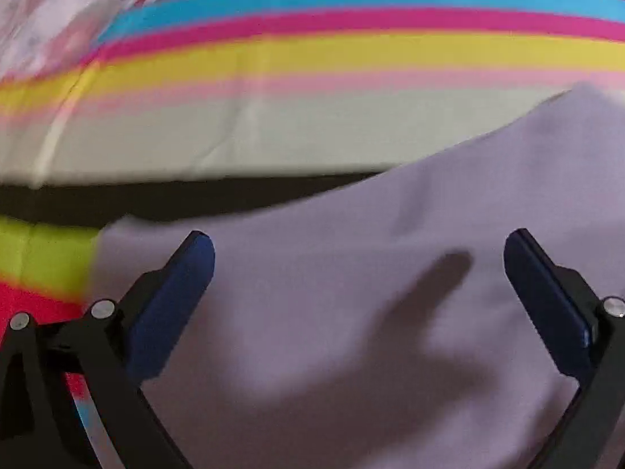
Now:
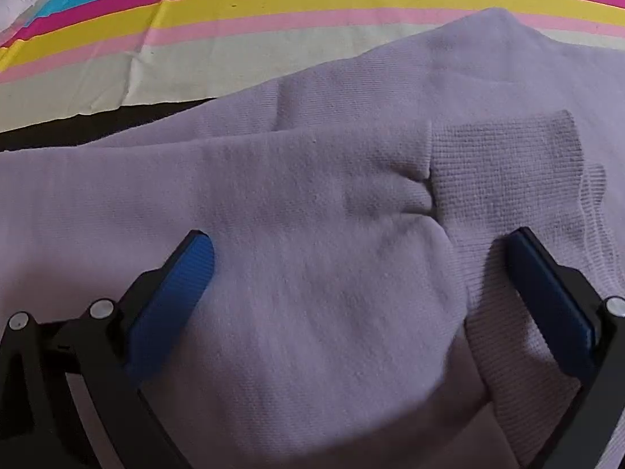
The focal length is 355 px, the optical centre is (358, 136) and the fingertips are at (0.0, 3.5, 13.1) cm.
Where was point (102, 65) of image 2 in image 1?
[202, 109]
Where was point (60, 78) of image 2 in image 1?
[156, 118]
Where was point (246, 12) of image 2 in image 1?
[344, 62]
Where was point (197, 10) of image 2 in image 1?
[294, 52]
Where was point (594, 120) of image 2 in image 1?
out of view
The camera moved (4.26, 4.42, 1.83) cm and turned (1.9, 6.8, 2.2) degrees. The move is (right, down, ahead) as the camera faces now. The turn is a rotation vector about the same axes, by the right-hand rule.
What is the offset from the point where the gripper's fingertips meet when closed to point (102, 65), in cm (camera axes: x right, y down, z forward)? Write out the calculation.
Match in image 1: (202, 109)
Lens distortion: too large to triangulate
Depth ~ 19.8 cm
Right of the camera ~ -18.1 cm
Down from the camera ~ -5.0 cm
From the fingertips = (right, down, depth) - fingertips = (-18.1, -5.0, 19.8) - (0.0, 3.5, 13.1) = (-18.1, -8.5, 6.7) cm
Between the fingers? no
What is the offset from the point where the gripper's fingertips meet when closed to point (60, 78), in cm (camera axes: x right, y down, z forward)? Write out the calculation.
Match in image 1: (156, 118)
Lens distortion: too large to triangulate
Depth ~ 19.0 cm
Right of the camera ~ -22.2 cm
Down from the camera ~ -4.3 cm
From the fingertips = (right, down, depth) - fingertips = (-22.2, -4.3, 19.0) - (0.0, 3.5, 13.1) = (-22.2, -7.8, 5.9) cm
Between the fingers? no
